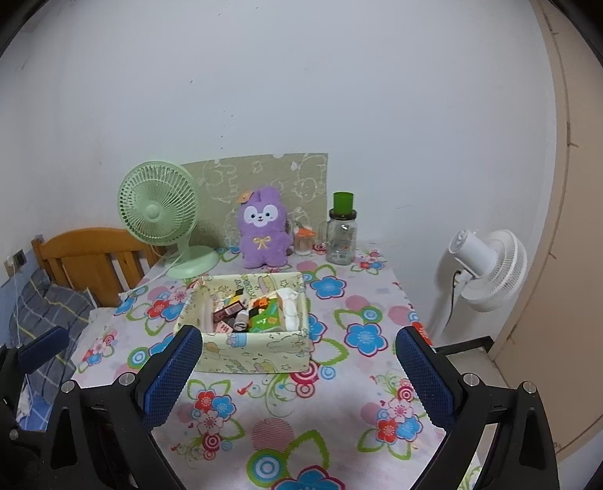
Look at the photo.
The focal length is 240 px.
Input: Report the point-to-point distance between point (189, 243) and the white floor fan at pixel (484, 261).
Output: approx. 970 millimetres
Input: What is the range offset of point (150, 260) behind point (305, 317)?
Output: approx. 405 millimetres
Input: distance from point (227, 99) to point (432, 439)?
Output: approx. 863 millimetres
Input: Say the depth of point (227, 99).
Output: approx. 574 millimetres
